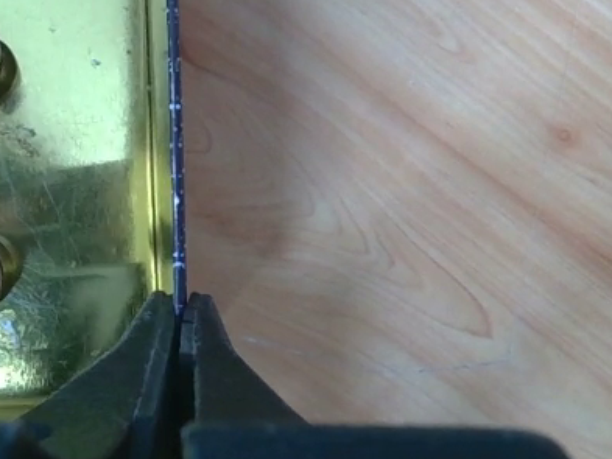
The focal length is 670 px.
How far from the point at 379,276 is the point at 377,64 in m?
0.056

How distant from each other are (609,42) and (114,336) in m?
0.149

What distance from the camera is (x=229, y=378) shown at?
9.2 centimetres

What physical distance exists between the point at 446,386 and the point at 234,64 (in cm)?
10.2

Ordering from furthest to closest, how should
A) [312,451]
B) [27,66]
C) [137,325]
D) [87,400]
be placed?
[27,66] > [137,325] > [87,400] > [312,451]

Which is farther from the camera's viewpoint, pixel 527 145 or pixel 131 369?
pixel 527 145

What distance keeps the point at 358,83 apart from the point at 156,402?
0.120 meters

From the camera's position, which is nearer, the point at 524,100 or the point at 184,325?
the point at 184,325

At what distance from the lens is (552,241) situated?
0.595ft

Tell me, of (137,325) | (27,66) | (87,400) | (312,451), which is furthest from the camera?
(27,66)

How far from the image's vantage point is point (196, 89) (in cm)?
18.1

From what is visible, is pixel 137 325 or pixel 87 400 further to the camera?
pixel 137 325

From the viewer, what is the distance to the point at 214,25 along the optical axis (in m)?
0.180

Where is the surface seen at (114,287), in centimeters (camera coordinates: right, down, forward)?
(-5.1, 1.5, 17.4)

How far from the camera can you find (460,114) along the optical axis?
181mm

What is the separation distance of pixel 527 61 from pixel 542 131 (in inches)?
0.73

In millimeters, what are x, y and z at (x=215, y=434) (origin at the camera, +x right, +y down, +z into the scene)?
(-5, 10, 33)

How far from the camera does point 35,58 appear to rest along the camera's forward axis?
16.6cm

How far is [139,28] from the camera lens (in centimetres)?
17.2

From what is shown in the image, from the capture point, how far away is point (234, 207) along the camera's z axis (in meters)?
0.181

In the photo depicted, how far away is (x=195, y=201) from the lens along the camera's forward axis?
0.595 feet

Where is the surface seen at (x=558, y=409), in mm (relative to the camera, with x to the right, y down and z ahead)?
(63, 46, 182)

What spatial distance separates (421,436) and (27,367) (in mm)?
158
